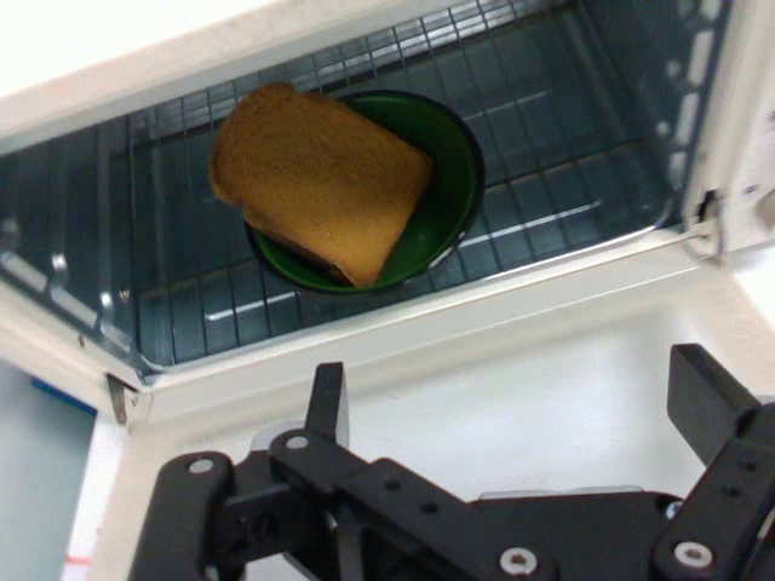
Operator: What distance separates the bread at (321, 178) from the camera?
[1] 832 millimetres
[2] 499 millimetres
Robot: [2]
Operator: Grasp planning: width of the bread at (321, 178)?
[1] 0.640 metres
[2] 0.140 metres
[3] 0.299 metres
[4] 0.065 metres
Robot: [2]
